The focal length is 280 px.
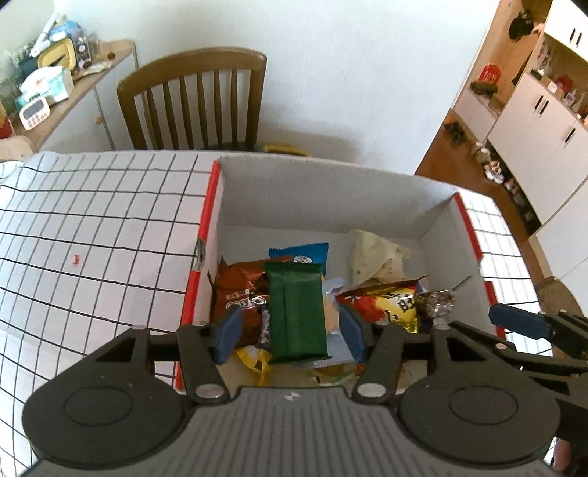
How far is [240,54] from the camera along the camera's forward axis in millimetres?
658

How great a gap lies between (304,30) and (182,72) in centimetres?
43.1

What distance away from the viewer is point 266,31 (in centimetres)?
71.7

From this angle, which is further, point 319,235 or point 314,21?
point 314,21

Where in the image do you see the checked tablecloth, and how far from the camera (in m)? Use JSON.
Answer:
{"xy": [92, 228], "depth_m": 0.311}

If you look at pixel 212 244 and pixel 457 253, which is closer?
pixel 212 244

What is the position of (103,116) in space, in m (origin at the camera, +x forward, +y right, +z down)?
(0.608, -0.558, -0.382)

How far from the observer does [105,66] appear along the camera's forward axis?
1.811ft

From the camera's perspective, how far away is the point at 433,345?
7.9 cm

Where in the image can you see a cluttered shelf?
(55,95)

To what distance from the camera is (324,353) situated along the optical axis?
0.215m

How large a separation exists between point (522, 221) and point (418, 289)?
88.38 inches

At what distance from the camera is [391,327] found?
0.096 metres

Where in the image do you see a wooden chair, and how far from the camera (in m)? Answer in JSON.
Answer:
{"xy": [202, 103], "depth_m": 0.764}

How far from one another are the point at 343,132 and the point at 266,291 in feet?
3.408

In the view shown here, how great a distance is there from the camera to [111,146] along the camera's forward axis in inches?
27.55

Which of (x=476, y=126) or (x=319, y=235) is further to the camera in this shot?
(x=476, y=126)

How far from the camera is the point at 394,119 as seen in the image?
1038 mm

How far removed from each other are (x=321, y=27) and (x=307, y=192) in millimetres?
793

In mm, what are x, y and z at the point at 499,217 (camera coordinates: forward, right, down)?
(439, 425, -56)
